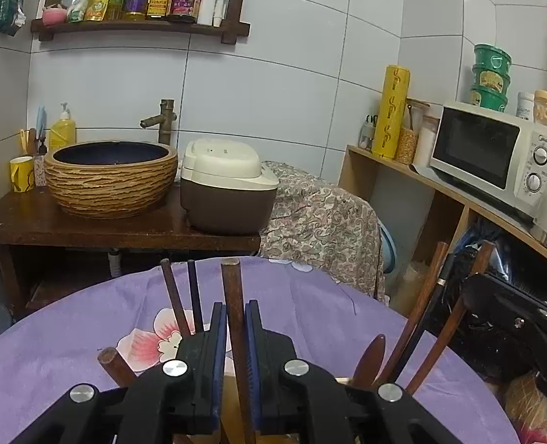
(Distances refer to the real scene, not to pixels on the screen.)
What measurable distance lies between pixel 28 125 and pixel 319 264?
109.7 centimetres

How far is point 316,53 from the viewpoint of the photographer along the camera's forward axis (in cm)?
104.1

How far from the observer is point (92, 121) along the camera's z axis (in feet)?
2.879

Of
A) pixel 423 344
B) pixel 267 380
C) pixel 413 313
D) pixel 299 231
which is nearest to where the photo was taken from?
pixel 267 380

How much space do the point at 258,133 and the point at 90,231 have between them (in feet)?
2.370

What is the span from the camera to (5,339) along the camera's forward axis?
0.262m

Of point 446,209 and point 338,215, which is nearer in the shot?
point 338,215

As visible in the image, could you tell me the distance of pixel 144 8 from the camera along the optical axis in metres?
0.717

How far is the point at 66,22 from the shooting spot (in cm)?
63.6

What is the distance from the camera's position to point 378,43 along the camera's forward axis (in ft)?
3.582

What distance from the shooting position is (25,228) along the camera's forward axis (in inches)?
21.17

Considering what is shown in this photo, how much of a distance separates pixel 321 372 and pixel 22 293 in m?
0.899

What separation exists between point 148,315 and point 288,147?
921mm

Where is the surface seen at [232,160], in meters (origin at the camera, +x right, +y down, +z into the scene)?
(-0.084, -0.130, 0.624)

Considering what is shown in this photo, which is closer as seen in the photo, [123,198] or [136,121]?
[123,198]

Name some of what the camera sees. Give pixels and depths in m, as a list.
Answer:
- brown wooden utensil handle (236,321): 0.118 m
- purple floral cloth (49,370): 0.255 m

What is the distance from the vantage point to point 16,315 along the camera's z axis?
601 millimetres

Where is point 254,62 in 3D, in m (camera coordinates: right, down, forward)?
(-0.054, -0.580, 0.989)
